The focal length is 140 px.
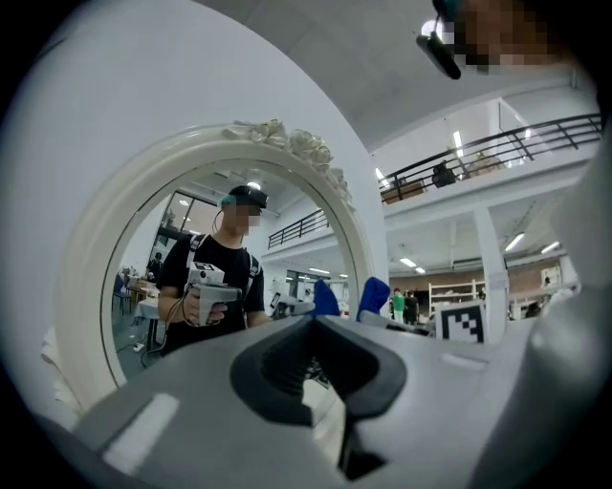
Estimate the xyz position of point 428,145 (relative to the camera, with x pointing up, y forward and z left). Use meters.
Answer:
(2.243, 2.296, -2.689)

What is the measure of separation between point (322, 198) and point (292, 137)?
0.478 ft

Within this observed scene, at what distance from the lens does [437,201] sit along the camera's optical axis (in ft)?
5.882

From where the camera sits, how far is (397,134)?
8.507 feet

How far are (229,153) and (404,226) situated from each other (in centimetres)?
272.3

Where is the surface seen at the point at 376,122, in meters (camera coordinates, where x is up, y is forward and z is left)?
(2.922, 2.641, -1.596)

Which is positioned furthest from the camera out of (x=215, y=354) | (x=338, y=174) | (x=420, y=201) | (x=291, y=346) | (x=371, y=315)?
(x=420, y=201)

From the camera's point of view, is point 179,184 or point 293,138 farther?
point 293,138

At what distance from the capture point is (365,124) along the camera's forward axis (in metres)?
2.789

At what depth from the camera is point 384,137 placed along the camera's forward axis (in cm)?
281.1

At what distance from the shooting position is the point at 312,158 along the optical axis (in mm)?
259

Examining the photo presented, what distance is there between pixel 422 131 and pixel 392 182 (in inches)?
63.23

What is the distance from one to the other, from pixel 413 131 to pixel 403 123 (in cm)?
32.2

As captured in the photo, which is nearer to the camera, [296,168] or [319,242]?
[296,168]

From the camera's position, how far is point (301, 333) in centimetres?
9.0

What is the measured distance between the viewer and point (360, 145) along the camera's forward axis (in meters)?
0.656

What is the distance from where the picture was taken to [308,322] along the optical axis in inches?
3.86

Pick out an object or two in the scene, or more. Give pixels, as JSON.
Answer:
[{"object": "mirror", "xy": [229, 277]}]
